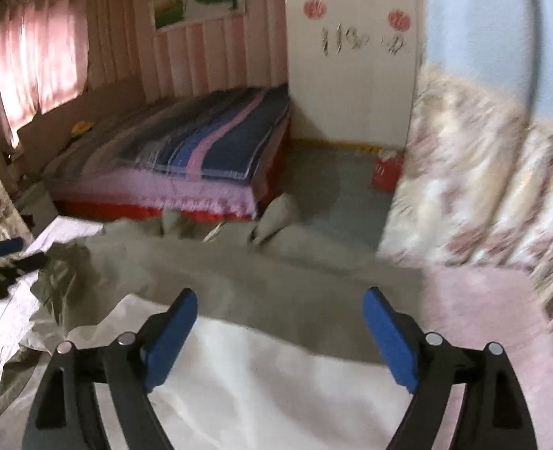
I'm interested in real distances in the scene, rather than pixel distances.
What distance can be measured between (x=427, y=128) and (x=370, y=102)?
6.945 feet

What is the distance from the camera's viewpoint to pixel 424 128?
0.260m

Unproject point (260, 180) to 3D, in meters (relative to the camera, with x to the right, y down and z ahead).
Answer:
(-0.079, -0.221, 1.206)

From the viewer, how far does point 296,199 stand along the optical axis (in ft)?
5.565

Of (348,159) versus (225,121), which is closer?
(225,121)

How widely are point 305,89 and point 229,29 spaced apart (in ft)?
4.380

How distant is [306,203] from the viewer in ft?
5.443

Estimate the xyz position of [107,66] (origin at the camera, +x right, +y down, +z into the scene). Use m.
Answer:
(-2.236, -2.072, 2.088)

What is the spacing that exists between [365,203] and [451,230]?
144.5cm

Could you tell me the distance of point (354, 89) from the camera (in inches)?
75.87

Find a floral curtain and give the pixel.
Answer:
(495,168)

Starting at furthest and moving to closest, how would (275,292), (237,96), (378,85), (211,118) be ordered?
1. (237,96)
2. (378,85)
3. (211,118)
4. (275,292)

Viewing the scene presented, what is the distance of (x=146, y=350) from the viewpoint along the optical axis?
6.4 cm

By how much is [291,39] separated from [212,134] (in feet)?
4.441

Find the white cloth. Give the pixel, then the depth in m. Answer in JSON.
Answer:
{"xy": [278, 381], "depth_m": 0.139}

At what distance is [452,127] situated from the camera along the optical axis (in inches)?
8.86

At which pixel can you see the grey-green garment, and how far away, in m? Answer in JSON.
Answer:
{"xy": [278, 271], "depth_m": 0.221}

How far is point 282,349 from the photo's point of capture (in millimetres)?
160

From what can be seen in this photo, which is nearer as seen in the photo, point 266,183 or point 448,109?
point 448,109

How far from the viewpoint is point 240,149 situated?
1133 millimetres
